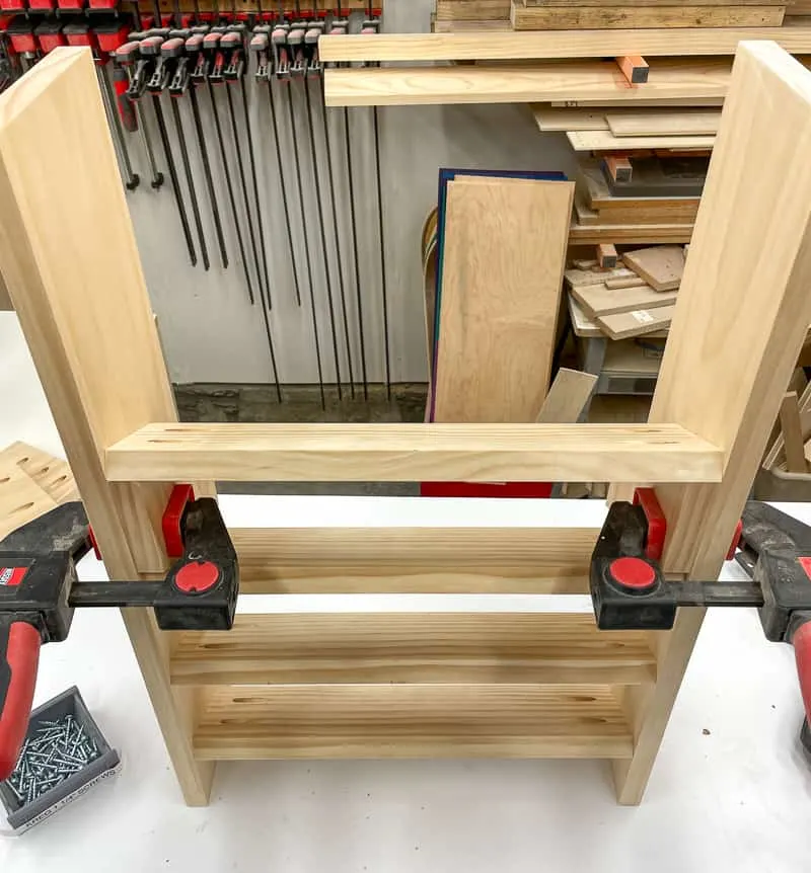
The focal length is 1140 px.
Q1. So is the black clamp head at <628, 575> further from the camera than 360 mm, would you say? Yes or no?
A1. yes

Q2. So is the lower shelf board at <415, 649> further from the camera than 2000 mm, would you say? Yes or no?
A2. no

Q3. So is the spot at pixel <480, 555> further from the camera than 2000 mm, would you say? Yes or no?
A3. no

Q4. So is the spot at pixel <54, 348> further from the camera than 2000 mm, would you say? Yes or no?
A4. no

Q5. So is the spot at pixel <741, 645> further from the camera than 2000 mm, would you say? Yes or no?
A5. no

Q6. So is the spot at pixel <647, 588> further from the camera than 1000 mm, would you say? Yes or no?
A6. no

